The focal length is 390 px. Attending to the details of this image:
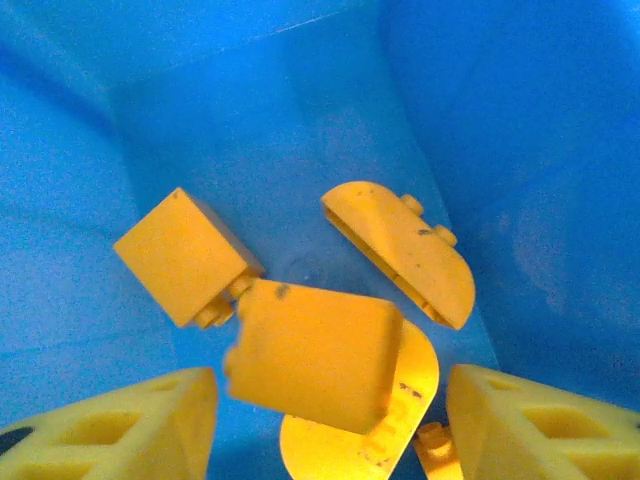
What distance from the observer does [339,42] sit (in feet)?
0.574

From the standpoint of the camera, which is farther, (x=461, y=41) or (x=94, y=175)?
(x=94, y=175)

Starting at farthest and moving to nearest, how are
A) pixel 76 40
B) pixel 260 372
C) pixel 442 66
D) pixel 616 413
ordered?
pixel 76 40, pixel 442 66, pixel 260 372, pixel 616 413

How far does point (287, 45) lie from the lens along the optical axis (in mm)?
176

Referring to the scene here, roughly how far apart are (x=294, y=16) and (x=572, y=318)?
0.158 meters

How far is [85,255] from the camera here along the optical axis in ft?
0.429

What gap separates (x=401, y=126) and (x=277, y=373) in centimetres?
12.0

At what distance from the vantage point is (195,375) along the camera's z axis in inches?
3.28

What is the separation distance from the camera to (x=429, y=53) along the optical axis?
12.9 centimetres

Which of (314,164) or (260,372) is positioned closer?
(260,372)

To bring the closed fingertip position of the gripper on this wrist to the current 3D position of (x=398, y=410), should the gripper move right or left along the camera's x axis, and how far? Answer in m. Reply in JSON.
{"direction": "right", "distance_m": 0.022}

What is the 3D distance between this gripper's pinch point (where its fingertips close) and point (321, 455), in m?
0.046

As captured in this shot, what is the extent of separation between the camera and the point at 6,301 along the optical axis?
0.095 m

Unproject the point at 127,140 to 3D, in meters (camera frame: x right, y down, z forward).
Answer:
(-0.089, -0.045, 0.175)

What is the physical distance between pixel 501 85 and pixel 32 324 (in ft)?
0.434

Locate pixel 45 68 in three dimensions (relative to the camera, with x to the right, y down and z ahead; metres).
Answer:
(-0.101, -0.062, 0.140)

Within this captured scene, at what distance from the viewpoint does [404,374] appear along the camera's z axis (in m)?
0.125

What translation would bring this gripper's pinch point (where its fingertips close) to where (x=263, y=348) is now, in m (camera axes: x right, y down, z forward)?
(-0.016, -0.009, 0.003)

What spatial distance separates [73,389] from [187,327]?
0.196ft

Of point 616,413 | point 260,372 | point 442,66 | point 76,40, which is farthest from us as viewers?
point 76,40

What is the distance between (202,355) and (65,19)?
135 millimetres

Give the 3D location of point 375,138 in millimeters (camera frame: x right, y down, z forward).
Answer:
(22, -44, 170)

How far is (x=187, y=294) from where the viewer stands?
13.3cm

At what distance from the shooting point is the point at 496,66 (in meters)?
0.094

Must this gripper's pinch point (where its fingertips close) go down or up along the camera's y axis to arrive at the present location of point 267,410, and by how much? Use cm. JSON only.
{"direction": "down", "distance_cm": 3.4}

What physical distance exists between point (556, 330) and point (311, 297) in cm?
6.6
